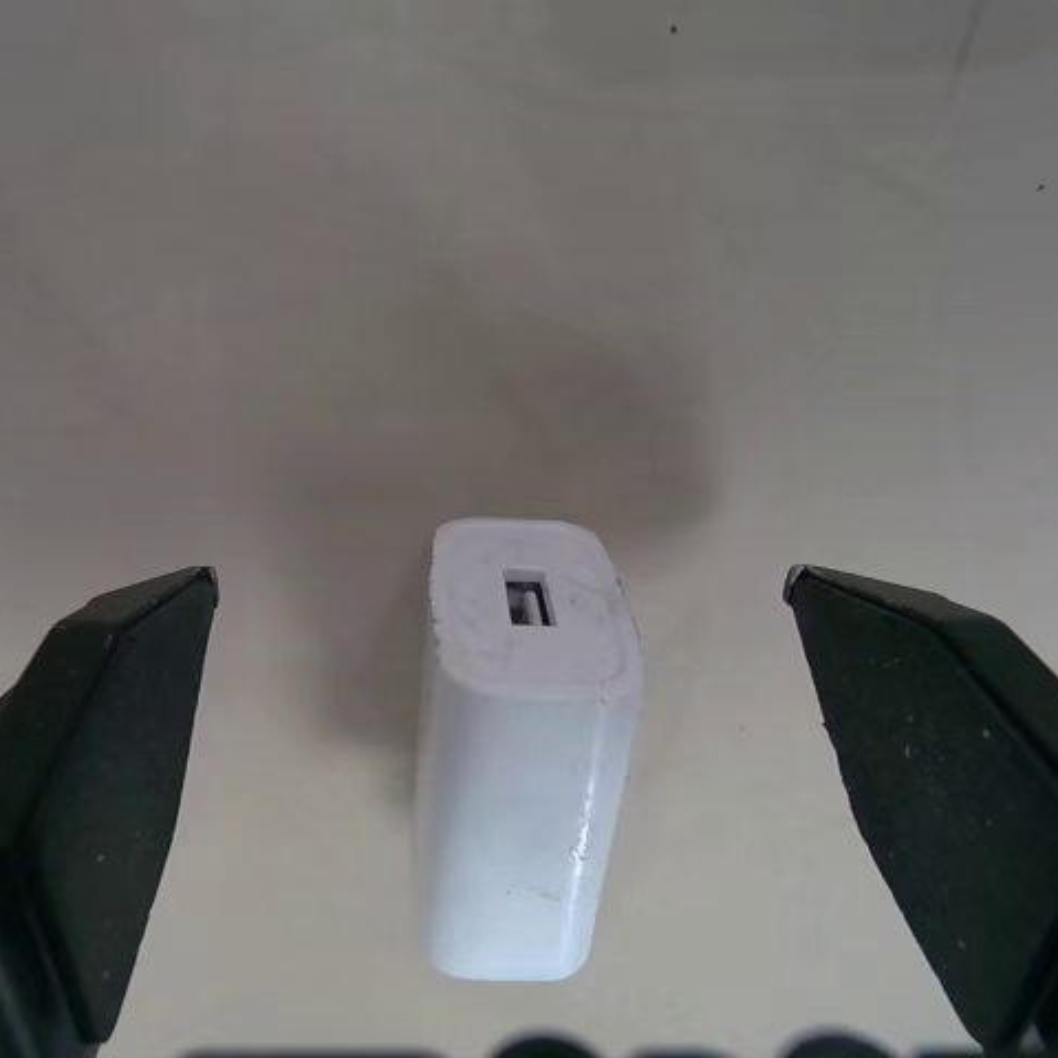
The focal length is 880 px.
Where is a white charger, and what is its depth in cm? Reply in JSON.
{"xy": [523, 752], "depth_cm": 8.8}
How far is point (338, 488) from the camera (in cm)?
10.8
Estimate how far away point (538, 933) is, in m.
0.10
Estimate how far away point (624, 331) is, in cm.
9.8
